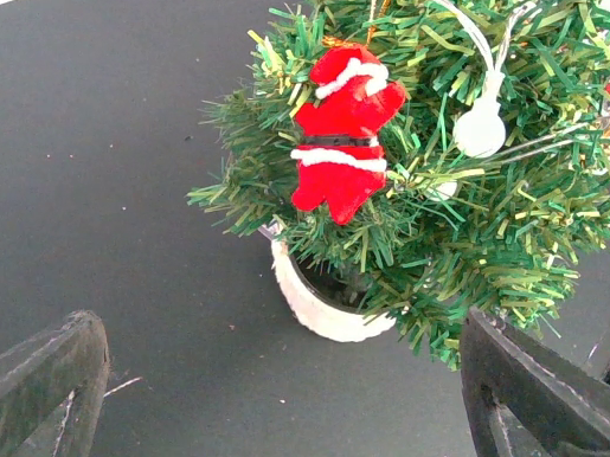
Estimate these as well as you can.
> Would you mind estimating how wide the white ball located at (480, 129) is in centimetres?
Measured across, the white ball located at (480, 129) comes to 1.5 centimetres.
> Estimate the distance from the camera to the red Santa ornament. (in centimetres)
Relative to the camera, the red Santa ornament sits at a depth of 14.7 centimetres.
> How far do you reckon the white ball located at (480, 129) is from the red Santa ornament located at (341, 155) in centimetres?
The distance separating the white ball located at (480, 129) and the red Santa ornament located at (341, 155) is roughly 4.2 centimetres.
